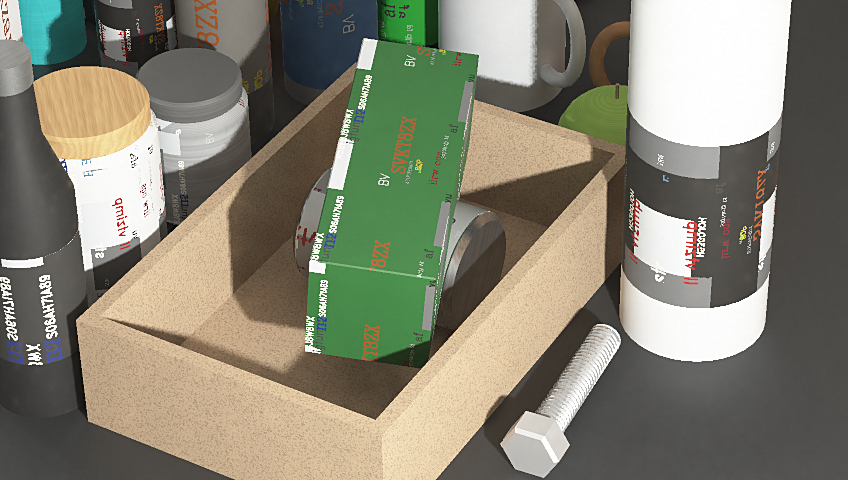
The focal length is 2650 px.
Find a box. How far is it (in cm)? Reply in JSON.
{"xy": [391, 204], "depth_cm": 148.2}
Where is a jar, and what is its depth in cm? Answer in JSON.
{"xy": [197, 124], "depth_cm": 162.7}
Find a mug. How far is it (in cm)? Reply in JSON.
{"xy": [515, 47], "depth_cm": 174.2}
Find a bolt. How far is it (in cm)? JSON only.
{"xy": [560, 406], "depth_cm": 149.6}
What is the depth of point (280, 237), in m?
1.65
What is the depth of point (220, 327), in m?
1.59
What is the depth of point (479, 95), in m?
1.77
